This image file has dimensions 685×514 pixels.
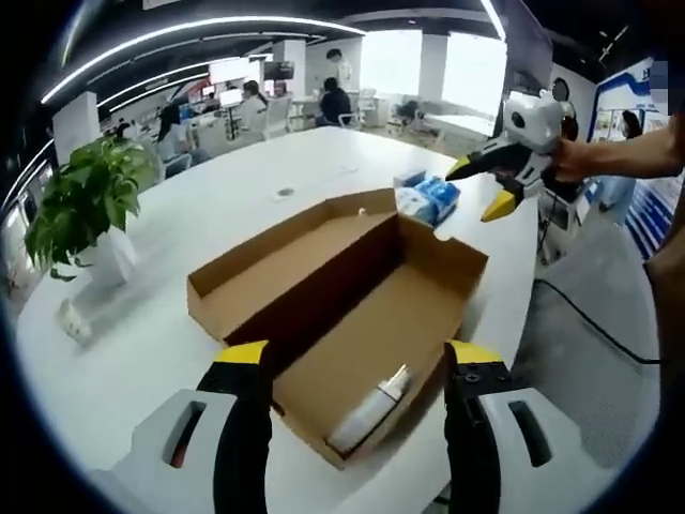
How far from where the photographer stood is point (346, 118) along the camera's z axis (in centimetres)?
269.4

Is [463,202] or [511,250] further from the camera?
[463,202]

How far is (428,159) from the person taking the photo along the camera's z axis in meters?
0.815

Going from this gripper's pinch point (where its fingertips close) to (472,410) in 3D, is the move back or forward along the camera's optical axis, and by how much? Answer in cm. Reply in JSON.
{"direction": "back", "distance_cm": 7.1}

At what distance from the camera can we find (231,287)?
0.284 m

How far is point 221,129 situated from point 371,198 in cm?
273.1

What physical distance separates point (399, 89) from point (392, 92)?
204 mm

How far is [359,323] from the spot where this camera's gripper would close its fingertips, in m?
0.171

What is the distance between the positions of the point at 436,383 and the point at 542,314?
0.246 m

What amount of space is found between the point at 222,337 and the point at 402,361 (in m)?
0.204

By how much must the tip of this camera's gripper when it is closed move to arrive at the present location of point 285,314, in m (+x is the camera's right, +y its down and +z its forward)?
(-0.069, 0.019, 0.105)

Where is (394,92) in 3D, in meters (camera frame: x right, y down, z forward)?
(0.976, -3.633, 4.319)

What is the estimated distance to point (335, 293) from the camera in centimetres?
29.0

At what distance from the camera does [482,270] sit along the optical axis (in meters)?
0.272

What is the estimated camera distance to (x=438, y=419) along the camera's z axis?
191mm

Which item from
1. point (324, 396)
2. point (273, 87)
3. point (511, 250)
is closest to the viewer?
point (324, 396)

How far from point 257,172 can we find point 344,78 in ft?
10.946

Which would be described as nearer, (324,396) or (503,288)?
(324,396)

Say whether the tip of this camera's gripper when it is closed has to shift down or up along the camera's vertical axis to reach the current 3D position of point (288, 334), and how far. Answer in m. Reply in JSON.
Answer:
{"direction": "down", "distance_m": 0.049}

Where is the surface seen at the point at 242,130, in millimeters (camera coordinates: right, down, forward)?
(-1294, -1400, 2188)

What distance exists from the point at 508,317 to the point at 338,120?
297.3 centimetres

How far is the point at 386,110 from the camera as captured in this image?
14.597 feet

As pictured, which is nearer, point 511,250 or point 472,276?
point 472,276

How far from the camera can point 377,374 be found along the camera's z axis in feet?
0.773

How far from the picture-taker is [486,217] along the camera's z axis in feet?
0.735

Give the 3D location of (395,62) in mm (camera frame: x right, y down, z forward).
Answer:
(1002, -4331, 3900)

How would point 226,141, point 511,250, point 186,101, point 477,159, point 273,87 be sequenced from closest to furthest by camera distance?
point 477,159 < point 511,250 < point 226,141 < point 273,87 < point 186,101
